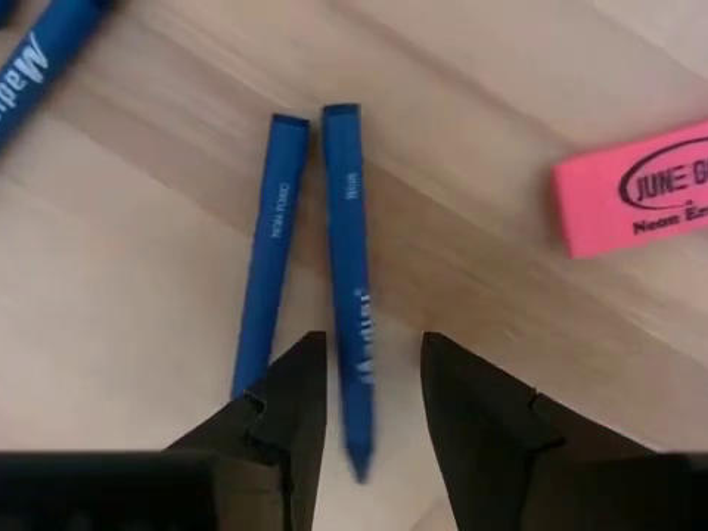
<question>How far should you strafe to line up with the pink eraser at x=654, y=189 in mm? Use a full sentence.</question>
<answer>Compared with the fingertips, the pink eraser at x=654, y=189 sits off to the side by 52 mm to the right.</answer>
<question>How far would my fingertips travel in a straight line to get to the blue crayon at x=286, y=152 in mm? Use a full sentence.</question>
<answer>Measured from the fingertips, the blue crayon at x=286, y=152 is 48 mm away.</answer>
<question>How big is the gap between the gripper tips and the blue pen at x=61, y=31 in mm? Use a full sentence.</question>
<answer>Right now, the blue pen at x=61, y=31 is 94 mm from the gripper tips.</answer>
<question>How much should the hand move up or down, in its own frame, to line up with the pink eraser at x=654, y=189 in mm? Use a full sentence.</question>
<answer>In the gripper frame, the pink eraser at x=654, y=189's up/down displacement from the approach line is 37 mm up.</answer>
